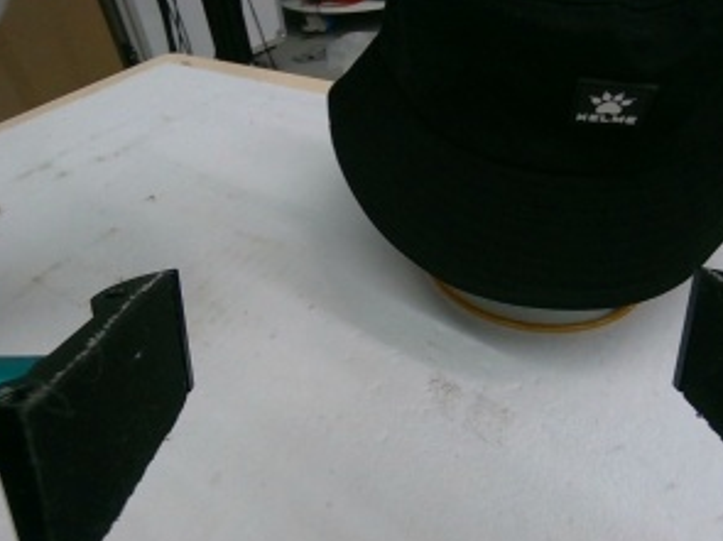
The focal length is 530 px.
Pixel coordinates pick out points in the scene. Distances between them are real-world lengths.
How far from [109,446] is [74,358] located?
0.013m

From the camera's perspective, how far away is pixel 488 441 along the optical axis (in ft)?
0.880

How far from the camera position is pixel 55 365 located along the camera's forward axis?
64mm

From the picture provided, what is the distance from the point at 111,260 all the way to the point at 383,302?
223 millimetres

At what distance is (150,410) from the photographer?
79 millimetres

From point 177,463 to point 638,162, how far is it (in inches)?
10.78

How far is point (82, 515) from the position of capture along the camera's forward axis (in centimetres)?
6.4

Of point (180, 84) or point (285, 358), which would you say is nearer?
point (285, 358)

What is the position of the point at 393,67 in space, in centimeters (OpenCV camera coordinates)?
(1.7, -11.0, 28.6)

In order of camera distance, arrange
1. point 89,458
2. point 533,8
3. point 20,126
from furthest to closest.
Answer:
point 20,126, point 533,8, point 89,458

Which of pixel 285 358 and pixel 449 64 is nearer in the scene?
pixel 449 64

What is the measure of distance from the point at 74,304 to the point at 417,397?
25.7 cm

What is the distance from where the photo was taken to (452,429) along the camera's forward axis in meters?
0.276

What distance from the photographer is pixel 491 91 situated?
0.799 feet

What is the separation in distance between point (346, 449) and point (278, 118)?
0.415 metres

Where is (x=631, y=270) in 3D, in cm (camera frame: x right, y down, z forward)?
(13.0, 0.0, 25.4)

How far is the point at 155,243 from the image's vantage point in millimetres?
432

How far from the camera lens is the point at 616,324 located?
1.033ft

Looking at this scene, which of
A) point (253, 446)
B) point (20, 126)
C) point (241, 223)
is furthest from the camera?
point (20, 126)

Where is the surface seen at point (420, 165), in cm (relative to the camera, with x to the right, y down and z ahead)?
(3.2, -5.6, 28.3)

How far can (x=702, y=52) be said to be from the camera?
215 millimetres

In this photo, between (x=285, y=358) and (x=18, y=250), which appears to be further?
(x=18, y=250)

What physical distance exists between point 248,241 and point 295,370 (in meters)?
0.141
